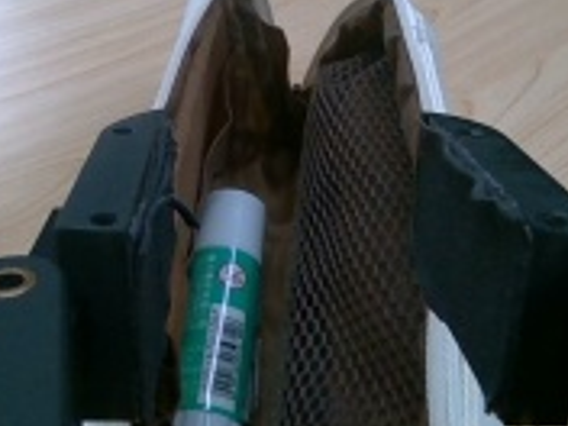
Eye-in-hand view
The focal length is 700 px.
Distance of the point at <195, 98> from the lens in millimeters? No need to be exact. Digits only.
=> 199
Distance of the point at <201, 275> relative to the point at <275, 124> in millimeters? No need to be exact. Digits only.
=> 78
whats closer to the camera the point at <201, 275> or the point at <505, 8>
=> point at <201, 275>
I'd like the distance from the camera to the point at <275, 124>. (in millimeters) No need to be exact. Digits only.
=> 278
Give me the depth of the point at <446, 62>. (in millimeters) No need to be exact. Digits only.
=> 379
